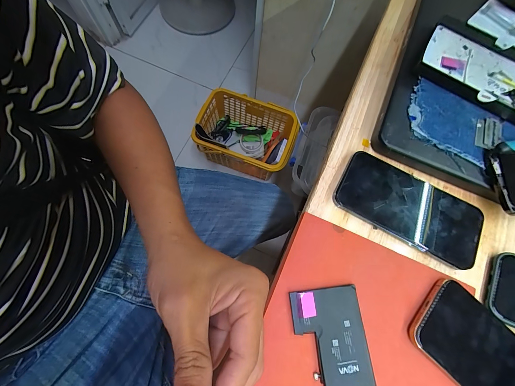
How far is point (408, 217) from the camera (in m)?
0.265
